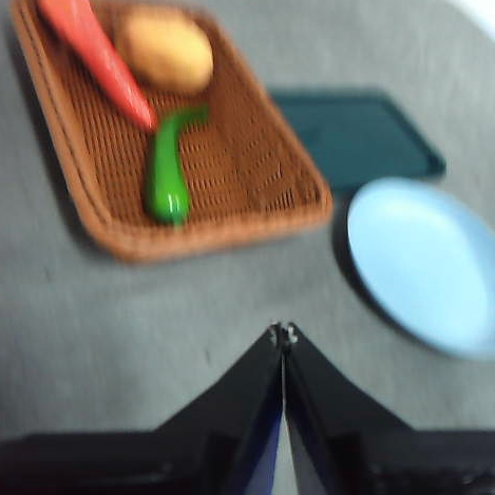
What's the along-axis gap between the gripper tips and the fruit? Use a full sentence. In the pointing direction, the distance still to close between the jaws and the fruit is 35.3 cm.
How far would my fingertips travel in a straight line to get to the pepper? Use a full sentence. The gap between the jaw tips and the pepper is about 27.2 cm.
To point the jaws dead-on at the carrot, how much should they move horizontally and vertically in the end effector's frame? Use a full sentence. Depth aside, aligning with the carrot needs a move of 15.5 cm to the left and 8.0 cm up.
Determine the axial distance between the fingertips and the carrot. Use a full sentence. Along the gripper's pointing direction, the carrot lies ahead of the fingertips by 31.7 cm.
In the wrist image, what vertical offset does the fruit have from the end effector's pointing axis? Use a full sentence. In the wrist camera image, the vertical offset of the fruit from the gripper's pointing line is 8.1 cm up.
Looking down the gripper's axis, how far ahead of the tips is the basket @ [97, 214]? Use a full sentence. Projected onto the approach axis, the distance from the fingertips to the basket comes to 17.2 cm.
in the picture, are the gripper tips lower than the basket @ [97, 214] Yes.
